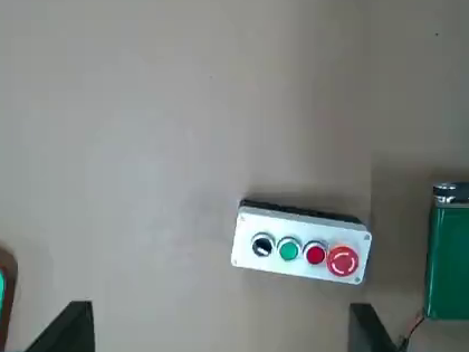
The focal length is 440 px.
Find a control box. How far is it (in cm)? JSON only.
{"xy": [284, 240], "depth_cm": 53.5}
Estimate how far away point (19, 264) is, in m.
0.622
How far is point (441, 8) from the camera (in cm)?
55.4
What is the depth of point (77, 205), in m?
0.605
